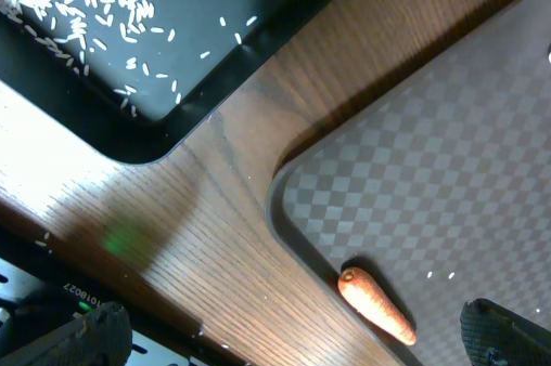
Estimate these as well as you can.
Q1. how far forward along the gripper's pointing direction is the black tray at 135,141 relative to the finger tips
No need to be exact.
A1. 119 mm.

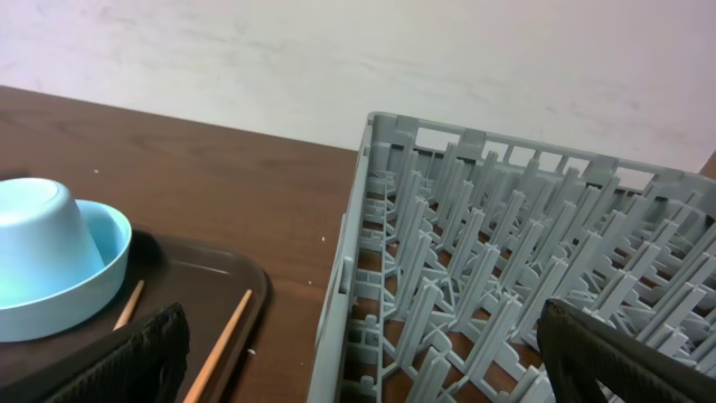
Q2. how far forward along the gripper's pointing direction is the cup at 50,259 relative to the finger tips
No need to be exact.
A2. 125 mm.

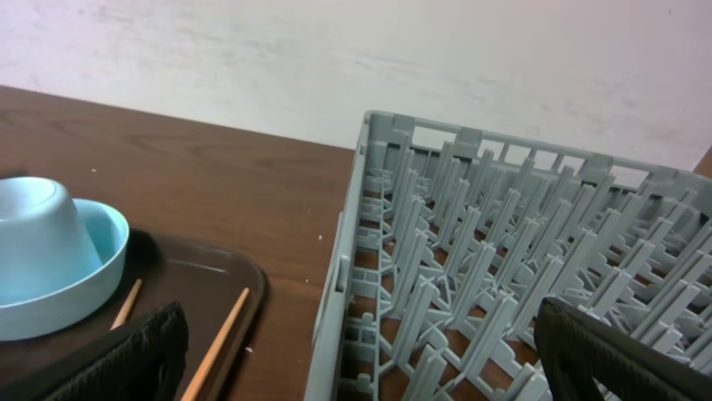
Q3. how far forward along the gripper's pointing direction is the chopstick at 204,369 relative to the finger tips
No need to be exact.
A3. 100 mm.

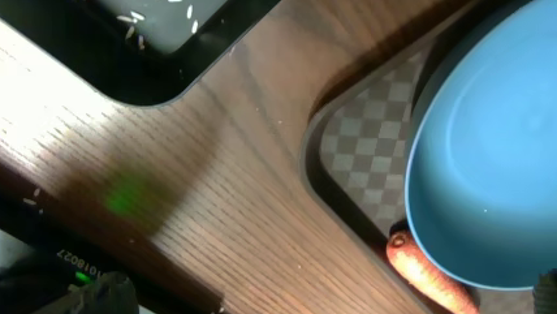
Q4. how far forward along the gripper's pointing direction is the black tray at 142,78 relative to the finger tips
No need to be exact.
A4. 119 mm.

